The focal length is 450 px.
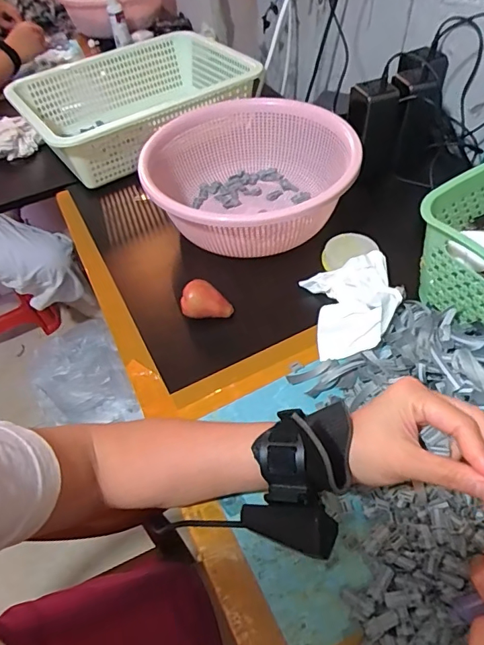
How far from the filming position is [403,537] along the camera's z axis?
0.370 meters

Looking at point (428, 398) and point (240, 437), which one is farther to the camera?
point (240, 437)

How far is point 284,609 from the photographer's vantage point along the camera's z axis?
0.353 metres

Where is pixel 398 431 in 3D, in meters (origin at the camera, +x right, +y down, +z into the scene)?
(0.107, 0.075, 0.312)

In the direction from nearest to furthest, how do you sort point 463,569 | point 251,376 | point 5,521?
point 5,521 < point 463,569 < point 251,376

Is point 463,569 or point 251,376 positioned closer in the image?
point 463,569

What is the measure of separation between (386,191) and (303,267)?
26.5cm

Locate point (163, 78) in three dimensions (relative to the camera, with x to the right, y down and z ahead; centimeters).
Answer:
(-16.3, -50.8, 94.5)

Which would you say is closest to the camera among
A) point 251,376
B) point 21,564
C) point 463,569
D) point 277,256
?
point 463,569

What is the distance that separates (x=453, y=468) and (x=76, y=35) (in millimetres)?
1373

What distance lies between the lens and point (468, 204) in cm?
54.2

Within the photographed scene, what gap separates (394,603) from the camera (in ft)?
1.104

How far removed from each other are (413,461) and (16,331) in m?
1.395

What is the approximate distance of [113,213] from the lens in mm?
711

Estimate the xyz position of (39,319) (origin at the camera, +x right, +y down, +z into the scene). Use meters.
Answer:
(-0.631, -0.009, 1.416)

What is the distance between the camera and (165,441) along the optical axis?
381 mm

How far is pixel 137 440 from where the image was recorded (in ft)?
1.264

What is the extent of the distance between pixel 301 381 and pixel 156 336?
0.629 feet

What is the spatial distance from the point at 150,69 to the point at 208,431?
827 millimetres

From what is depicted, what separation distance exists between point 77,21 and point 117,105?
0.426 metres

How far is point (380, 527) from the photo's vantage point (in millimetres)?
379

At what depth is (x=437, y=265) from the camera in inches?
19.16

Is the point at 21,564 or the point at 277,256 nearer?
the point at 277,256
